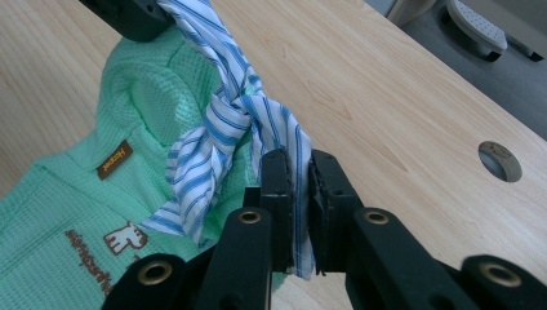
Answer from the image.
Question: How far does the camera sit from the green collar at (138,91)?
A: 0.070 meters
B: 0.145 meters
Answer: B

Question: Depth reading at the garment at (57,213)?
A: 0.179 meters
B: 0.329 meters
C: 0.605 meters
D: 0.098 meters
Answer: A

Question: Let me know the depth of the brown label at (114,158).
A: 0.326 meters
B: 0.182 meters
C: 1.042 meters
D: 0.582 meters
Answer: B

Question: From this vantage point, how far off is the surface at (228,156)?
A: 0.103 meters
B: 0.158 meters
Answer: A

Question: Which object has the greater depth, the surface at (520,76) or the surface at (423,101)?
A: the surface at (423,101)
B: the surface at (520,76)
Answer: B

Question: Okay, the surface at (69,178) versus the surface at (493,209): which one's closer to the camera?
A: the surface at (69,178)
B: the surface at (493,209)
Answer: A

